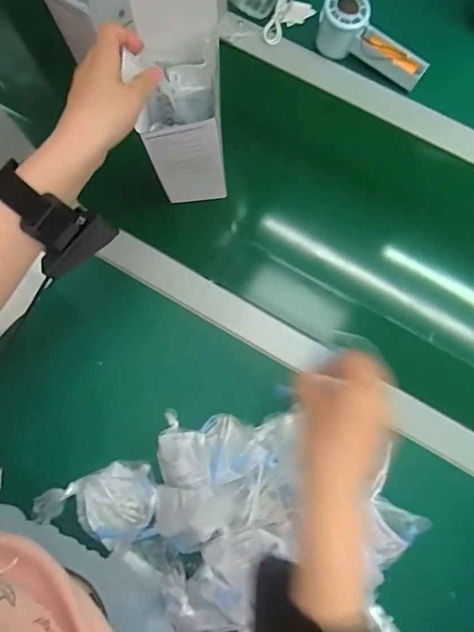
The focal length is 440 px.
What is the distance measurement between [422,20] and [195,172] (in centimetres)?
45.9

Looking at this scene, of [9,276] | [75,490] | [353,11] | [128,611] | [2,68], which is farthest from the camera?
[2,68]

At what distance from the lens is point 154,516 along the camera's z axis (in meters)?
0.461

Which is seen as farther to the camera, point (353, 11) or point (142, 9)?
point (353, 11)

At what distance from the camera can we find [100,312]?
0.514 meters

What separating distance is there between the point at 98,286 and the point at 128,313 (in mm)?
47

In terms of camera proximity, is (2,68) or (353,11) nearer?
(353,11)

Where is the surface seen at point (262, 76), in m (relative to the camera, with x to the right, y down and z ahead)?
(0.035, -0.331, 0.602)

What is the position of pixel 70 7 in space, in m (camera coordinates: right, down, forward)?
(-0.168, -0.312, 0.442)

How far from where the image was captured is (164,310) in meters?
0.519

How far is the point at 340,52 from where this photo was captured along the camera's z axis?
586 millimetres

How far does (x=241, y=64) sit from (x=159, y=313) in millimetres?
362

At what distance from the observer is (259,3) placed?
0.609 metres

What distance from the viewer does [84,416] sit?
50.4 centimetres

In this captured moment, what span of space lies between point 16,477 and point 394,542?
1.316 ft

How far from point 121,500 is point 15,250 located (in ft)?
0.942

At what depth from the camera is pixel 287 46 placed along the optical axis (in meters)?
0.607

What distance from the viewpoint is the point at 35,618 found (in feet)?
0.926

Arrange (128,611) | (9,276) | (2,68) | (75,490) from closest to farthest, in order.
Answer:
(9,276), (128,611), (75,490), (2,68)

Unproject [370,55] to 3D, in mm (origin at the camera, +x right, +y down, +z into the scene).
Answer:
(171, -334, 556)

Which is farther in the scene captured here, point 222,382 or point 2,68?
point 2,68

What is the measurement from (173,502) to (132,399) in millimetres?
124

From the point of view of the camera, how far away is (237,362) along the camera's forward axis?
20.34 inches
